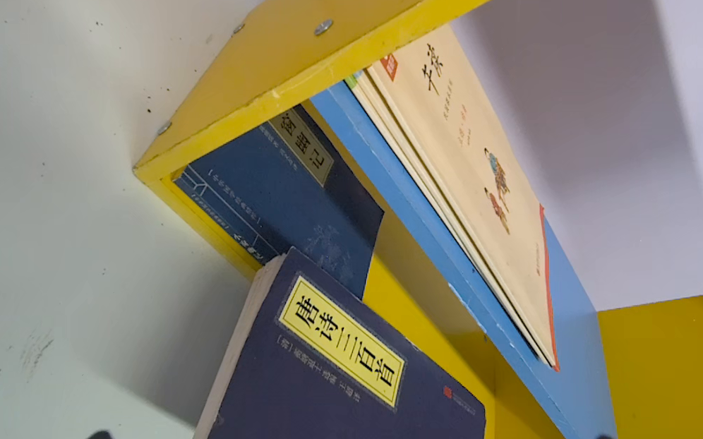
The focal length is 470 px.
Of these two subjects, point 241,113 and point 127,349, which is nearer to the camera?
point 241,113

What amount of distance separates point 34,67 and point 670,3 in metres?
0.582

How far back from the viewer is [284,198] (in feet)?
1.163

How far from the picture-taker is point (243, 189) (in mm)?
324

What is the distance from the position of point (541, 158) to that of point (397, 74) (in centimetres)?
48.6

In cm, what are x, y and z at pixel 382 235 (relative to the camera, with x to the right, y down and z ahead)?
(3.1, 1.4, 48.5)

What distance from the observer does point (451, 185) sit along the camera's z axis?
0.895 ft

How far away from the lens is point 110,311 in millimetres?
258

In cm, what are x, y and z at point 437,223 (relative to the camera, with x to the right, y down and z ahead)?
(4.9, 0.2, 27.3)

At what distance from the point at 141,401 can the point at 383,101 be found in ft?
0.644

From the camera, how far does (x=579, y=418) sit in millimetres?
410

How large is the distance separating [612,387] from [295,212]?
16.32 inches

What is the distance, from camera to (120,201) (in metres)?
0.275

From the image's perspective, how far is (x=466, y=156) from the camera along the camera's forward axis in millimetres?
316

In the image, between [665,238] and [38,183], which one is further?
[665,238]

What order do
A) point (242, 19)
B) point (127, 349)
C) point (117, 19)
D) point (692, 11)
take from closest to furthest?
point (127, 349)
point (117, 19)
point (242, 19)
point (692, 11)

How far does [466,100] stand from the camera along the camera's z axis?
34.6 cm

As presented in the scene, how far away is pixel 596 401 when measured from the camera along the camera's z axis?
1.564ft

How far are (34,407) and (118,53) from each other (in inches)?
7.55

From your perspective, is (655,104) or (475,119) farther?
(655,104)

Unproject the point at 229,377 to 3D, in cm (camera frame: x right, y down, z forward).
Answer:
(-5.8, 7.0, 23.3)

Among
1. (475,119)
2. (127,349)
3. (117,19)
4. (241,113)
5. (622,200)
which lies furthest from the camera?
(622,200)

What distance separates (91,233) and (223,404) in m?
0.114
